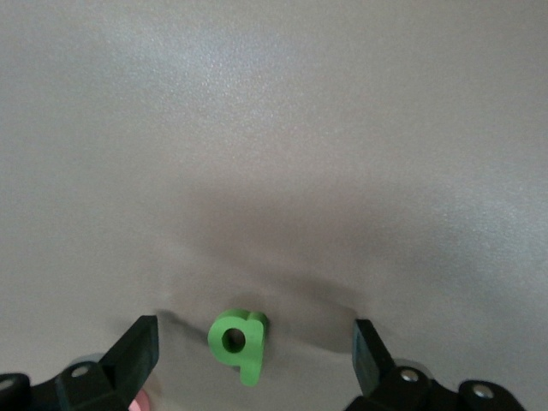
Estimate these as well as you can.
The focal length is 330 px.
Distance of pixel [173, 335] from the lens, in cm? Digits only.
15.5
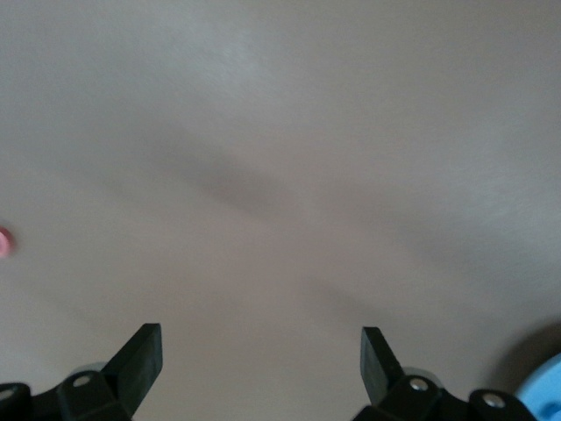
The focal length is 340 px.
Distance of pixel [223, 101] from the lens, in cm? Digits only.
29.4
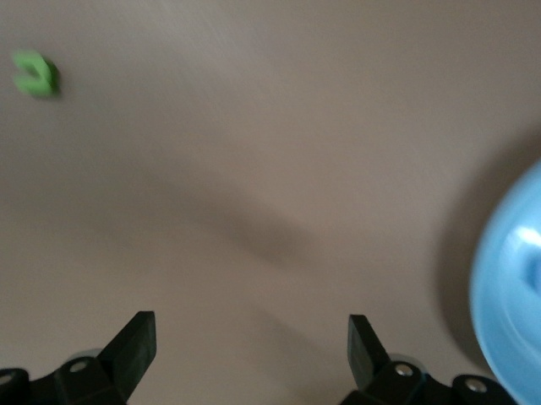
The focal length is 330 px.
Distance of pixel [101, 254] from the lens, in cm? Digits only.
24.2
